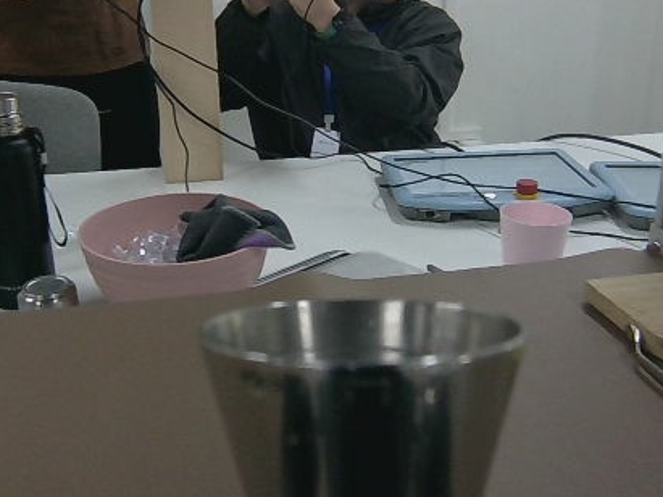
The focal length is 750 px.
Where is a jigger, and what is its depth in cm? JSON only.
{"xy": [362, 405], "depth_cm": 9.2}
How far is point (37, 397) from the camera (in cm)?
47.6
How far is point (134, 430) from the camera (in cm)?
44.6
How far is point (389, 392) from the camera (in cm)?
9.1
